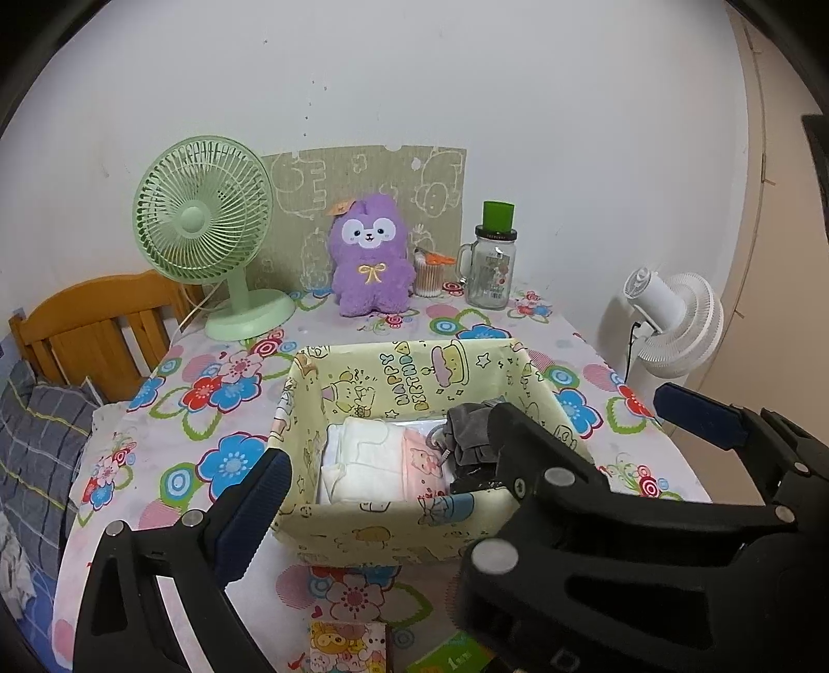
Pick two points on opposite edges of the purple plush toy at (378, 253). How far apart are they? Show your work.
Real size ≈ 12.5 cm
Opposite edges: (332, 258), (406, 251)
Size in the image = √((406 - 332)² + (258 - 251)²) = 74 px
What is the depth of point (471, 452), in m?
0.217
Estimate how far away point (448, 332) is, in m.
0.477
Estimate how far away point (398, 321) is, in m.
0.502
